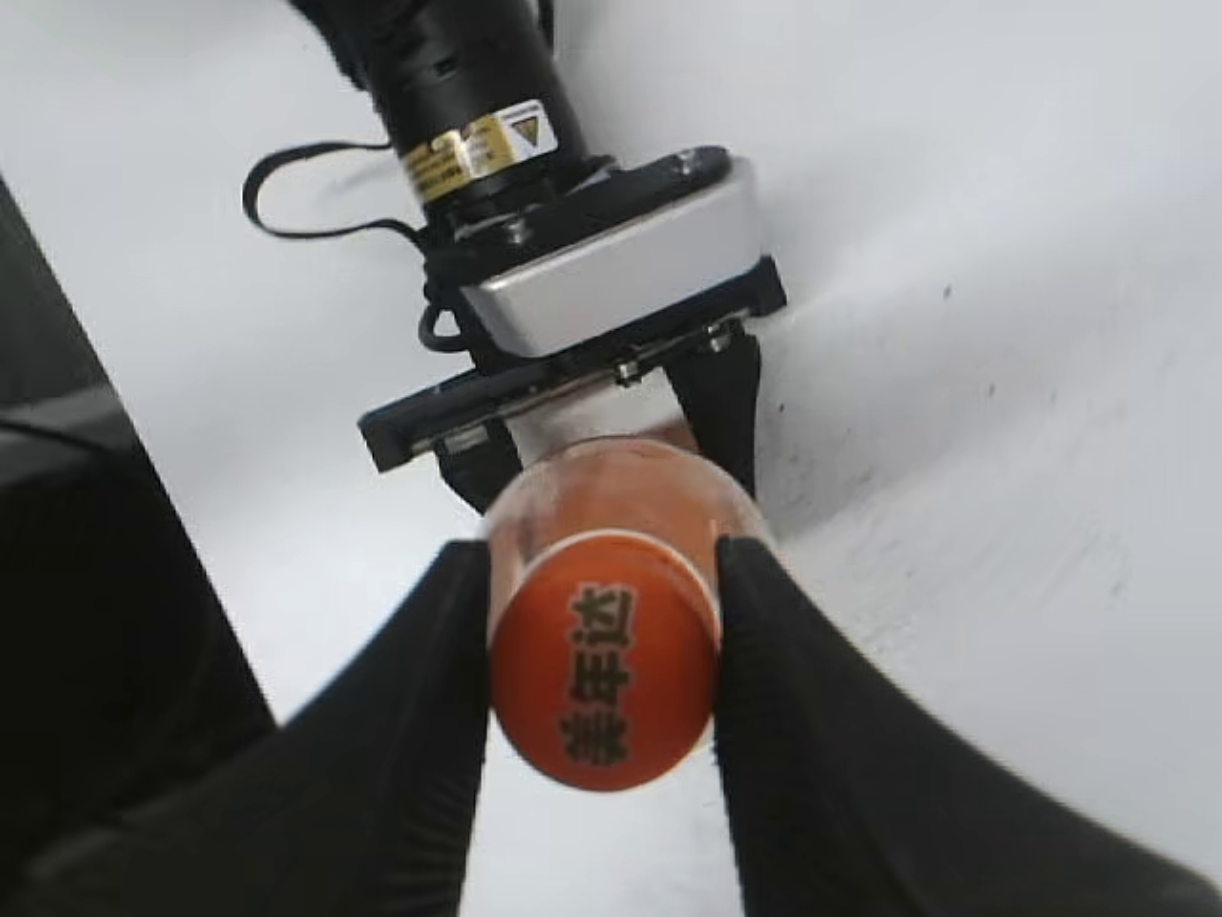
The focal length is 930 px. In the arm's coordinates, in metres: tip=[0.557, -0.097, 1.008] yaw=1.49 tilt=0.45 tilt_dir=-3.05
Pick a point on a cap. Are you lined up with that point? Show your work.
Cap: pixel (602, 658)
Going straight down, the gripper lands at: (606, 619)
Offset right in the picture ≈ 0.000 m
Offset up in the picture ≈ -0.002 m
Picture right, in the arm's axes = (cos(yaw), sin(yaw)) = (cos(1.49), sin(1.49)) = (0.081, 0.997)
Picture up, in the arm's axes = (-sin(yaw), cos(yaw)) = (-0.997, 0.081)
Move = offset right · picture right + offset up · picture up = 0.000 · (0.081, 0.997) + (-0.002) · (-0.997, 0.081) = (0.002, 0.000) m
Target = tip + move = (0.557, -0.097) + (0.002, 0.000) = (0.559, -0.097) m
Distance to move = √(0.002² + 0.000²) = 0.002 m
Lined up (within 0.02 m)? 0.002 < 0.02, so yes
